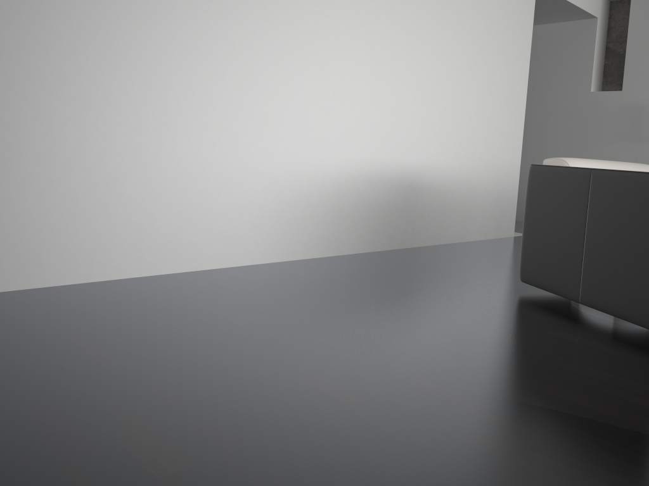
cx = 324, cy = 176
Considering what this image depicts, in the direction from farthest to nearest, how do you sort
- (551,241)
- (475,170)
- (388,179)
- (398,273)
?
(475,170) > (388,179) > (398,273) > (551,241)

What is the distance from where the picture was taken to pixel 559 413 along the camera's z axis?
148 centimetres

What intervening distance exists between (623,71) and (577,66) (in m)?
0.47

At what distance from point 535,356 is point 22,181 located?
2038 millimetres

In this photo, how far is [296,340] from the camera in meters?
1.90

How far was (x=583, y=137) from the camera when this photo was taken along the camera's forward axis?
599cm

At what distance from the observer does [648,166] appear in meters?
2.89

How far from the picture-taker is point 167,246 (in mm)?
2681

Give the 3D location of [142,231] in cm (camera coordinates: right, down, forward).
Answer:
(-84, 26, 258)

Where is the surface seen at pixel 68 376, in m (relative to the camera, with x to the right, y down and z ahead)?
(-0.68, 0.53, 1.48)

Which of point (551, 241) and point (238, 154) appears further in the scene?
point (238, 154)

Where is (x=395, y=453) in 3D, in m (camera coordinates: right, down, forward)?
(0.16, 0.61, 1.22)

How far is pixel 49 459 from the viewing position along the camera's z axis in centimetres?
110

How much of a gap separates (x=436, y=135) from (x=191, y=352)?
111 inches

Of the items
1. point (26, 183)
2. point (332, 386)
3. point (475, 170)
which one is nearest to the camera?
point (332, 386)

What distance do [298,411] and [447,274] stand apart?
6.30 feet

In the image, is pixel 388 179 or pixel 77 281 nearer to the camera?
pixel 77 281

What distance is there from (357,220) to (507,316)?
1372 millimetres

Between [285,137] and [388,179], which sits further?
[388,179]

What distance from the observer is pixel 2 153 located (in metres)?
2.16

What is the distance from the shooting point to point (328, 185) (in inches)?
133

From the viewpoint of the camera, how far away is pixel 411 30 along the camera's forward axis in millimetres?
3798

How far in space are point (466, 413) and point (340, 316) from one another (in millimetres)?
824
